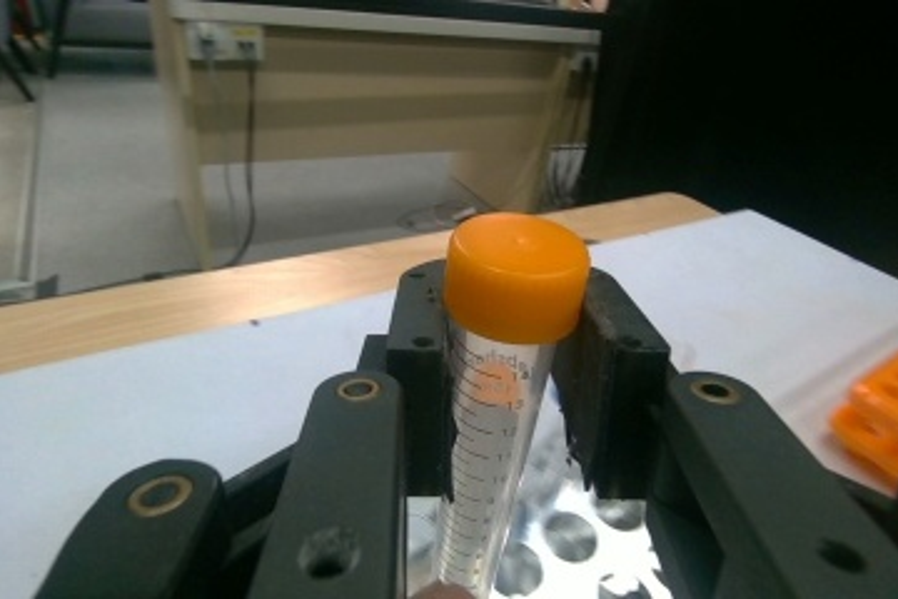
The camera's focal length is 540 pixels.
Query: How wide does the hand have to open to take the orange cap at x=517, y=258 in inches? Answer in a sentence.
Result: The orange cap at x=517, y=258 measures 0.9 inches across.
